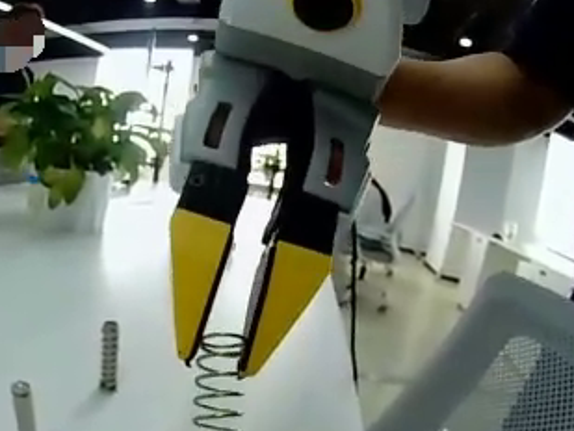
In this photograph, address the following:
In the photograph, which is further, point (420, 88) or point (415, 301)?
point (415, 301)

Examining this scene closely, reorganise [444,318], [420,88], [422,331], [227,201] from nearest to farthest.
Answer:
[227,201]
[420,88]
[422,331]
[444,318]

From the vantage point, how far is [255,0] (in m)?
0.139

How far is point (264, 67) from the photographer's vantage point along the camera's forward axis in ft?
0.552

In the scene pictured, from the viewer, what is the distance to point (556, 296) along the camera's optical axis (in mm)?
215

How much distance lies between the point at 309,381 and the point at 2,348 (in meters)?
0.287

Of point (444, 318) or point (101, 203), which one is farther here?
point (444, 318)

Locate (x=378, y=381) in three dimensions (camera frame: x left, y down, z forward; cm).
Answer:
(-50.3, 84.6, 189.6)

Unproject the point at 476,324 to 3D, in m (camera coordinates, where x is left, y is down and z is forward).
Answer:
(-0.140, 0.072, 0.254)

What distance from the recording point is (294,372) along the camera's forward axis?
355 mm

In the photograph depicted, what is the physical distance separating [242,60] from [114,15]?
5.625 meters

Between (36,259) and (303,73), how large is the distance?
0.539m

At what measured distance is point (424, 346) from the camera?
2.451 m

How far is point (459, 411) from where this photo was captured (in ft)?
0.771

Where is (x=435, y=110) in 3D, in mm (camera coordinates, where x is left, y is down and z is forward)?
(-123, -88, 301)

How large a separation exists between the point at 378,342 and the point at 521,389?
92.60 inches

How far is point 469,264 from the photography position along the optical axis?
3699 millimetres

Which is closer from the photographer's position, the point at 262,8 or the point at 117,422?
the point at 262,8

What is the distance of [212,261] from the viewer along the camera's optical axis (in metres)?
0.123

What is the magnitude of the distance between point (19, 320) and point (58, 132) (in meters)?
0.460

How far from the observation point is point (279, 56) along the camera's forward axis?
16.1 cm

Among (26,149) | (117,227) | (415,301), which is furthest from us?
(415,301)

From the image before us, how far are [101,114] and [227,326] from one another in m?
0.511
